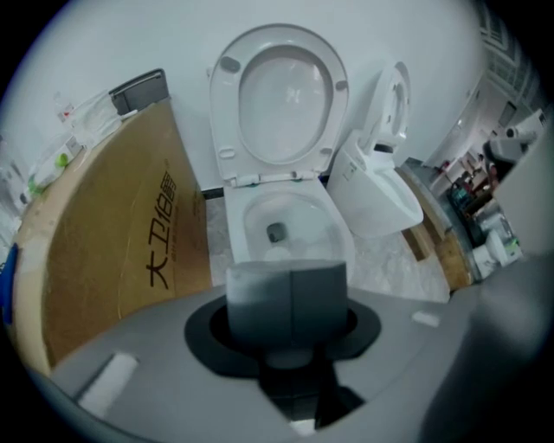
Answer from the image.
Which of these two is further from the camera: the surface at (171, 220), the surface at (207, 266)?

The surface at (207, 266)

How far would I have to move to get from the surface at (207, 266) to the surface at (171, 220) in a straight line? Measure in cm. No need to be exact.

34 cm

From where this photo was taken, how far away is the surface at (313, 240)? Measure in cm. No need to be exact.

47 cm

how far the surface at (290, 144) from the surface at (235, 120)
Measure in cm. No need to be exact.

17 cm

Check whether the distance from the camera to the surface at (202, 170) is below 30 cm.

No

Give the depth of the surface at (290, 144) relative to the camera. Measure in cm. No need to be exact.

35 cm

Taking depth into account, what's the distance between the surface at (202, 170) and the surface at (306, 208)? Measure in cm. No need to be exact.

58 cm

